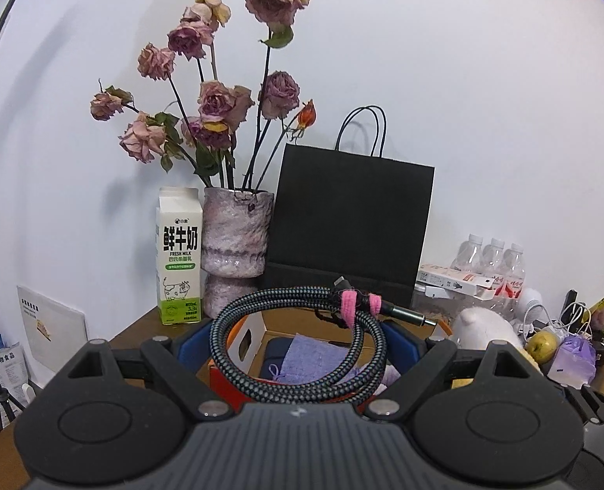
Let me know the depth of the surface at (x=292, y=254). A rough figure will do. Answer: 19 inches.
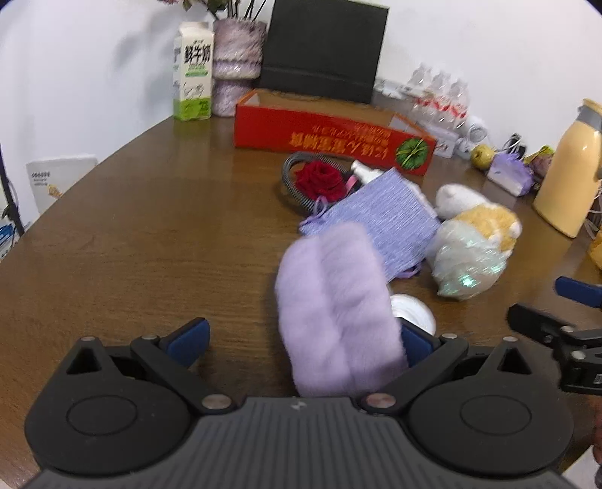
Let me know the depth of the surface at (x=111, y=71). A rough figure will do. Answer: 22 inches.
